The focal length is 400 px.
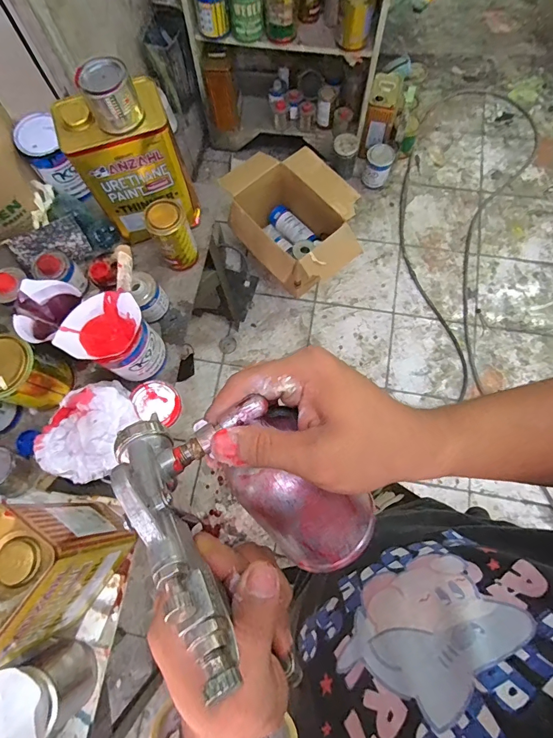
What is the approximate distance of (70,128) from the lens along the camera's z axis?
62.3cm

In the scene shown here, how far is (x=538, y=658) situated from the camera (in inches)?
8.51

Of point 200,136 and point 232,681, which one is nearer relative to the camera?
point 232,681

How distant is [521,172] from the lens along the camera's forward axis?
1744 mm

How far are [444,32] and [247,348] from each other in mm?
1841

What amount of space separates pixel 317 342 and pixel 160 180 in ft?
2.995

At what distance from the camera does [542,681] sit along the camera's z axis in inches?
8.07

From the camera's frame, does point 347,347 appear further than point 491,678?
Yes

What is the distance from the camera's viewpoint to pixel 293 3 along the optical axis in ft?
4.169

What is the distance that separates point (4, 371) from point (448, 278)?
151.6 cm

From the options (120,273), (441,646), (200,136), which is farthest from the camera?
(200,136)

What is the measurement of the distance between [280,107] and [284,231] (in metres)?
0.511

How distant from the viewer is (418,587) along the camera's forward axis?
0.300 meters

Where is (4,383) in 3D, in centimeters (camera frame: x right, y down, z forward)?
(-42.9, 2.3, 63.3)

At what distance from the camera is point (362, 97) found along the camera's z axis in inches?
60.12

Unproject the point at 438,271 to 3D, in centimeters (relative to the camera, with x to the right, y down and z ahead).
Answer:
(64.7, -38.9, 160.3)

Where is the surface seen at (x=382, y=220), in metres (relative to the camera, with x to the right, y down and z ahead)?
(0.443, -0.622, 1.685)

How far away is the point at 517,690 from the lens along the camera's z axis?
0.681 feet

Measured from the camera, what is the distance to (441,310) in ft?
5.088

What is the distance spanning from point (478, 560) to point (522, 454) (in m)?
0.107

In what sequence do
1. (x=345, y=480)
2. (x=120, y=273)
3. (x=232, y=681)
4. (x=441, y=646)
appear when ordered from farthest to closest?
1. (x=120, y=273)
2. (x=441, y=646)
3. (x=345, y=480)
4. (x=232, y=681)

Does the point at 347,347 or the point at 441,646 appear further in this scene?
the point at 347,347

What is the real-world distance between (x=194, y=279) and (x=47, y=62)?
2.698ft
